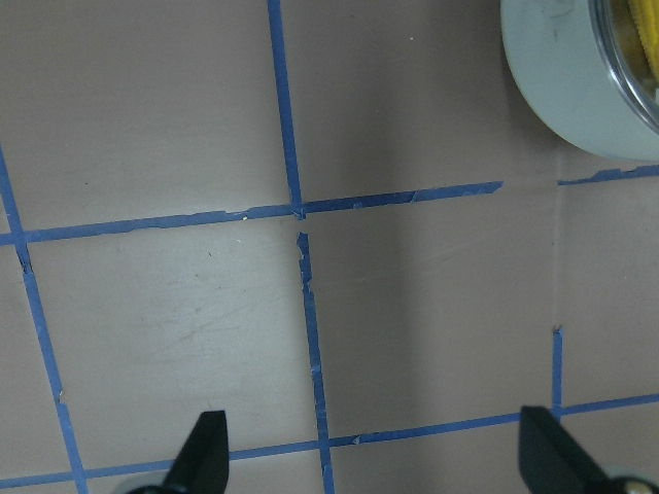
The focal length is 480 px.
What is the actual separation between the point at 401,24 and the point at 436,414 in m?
0.364

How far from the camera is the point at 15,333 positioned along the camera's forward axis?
42.5 centimetres

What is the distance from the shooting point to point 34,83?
0.378 metres

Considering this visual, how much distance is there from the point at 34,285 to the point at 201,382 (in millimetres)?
169

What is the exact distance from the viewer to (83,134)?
39.0 cm

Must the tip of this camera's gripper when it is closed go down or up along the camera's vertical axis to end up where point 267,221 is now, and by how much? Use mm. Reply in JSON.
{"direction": "up", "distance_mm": 81}

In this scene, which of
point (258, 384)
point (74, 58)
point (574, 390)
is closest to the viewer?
point (74, 58)

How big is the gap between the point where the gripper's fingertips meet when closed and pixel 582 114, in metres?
0.277

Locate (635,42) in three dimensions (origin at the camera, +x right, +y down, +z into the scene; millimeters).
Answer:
(224, -152, 351)

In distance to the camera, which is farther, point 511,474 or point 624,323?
point 511,474

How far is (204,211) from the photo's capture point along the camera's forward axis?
1.354ft

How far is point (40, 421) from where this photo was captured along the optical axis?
0.447m

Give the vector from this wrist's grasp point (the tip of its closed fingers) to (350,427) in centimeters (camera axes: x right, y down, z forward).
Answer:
(0.6, 12.0, 31.5)

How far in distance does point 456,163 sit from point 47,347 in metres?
0.402

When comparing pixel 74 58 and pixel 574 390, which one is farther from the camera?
pixel 574 390

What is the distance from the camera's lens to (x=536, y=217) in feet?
1.437

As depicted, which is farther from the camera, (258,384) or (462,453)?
(462,453)

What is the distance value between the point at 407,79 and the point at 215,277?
0.781 feet

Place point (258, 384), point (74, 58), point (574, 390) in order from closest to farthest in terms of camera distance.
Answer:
point (74, 58) → point (258, 384) → point (574, 390)

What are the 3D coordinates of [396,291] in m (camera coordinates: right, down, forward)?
(0.060, 0.040, 0.445)

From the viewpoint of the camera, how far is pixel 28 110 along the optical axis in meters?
0.383

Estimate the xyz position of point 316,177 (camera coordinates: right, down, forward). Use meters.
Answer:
(-0.014, -0.062, 0.413)

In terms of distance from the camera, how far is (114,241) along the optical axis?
1.354ft

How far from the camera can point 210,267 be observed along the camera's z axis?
42.5 cm

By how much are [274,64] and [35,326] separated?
12.26 inches

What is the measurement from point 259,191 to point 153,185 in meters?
0.089

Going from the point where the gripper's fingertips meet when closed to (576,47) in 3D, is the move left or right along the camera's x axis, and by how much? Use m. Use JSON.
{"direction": "right", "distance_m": 0.138}
